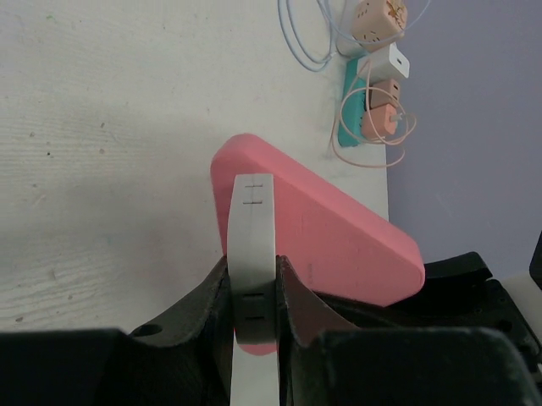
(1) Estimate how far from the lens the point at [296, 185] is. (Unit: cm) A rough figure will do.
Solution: 17
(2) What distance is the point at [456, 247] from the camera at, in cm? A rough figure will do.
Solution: 65
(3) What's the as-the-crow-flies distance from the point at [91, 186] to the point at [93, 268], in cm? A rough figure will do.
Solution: 6
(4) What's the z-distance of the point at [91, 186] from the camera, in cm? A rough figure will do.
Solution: 23
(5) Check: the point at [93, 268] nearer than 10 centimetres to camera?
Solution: no
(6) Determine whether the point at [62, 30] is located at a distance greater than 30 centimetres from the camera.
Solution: no
